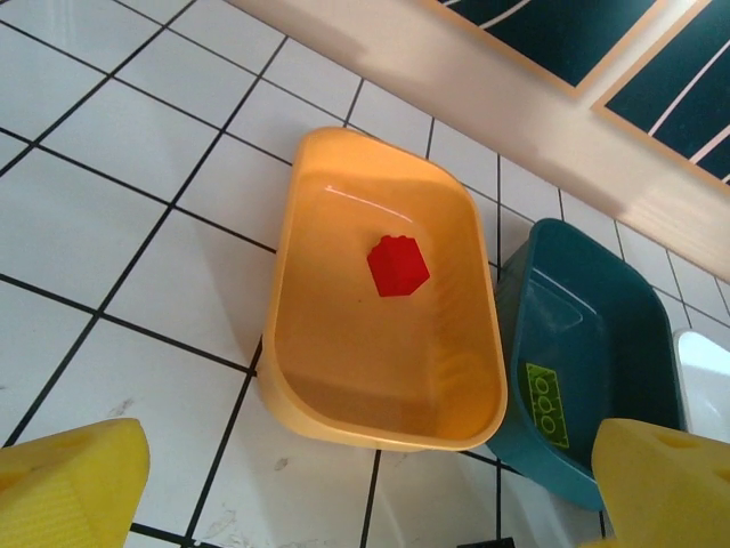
viewer distance to the spot at pixel x=494, y=476 (m): 0.333
distance camera to the spot at pixel x=414, y=102 (m): 0.565
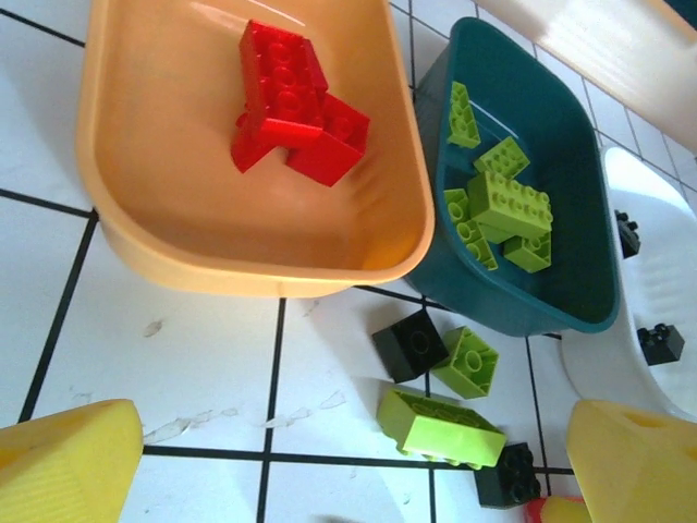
viewer distance to the spot at pixel x=431, y=332 (m): 0.253
distance camera to the spot at pixel x=427, y=439 (m): 0.216
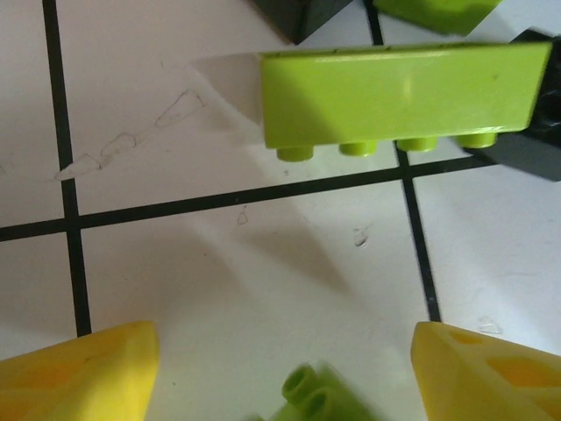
viewer distance to the spot at pixel x=125, y=208 (m): 0.100
distance camera to the spot at pixel x=357, y=355 (m): 0.100
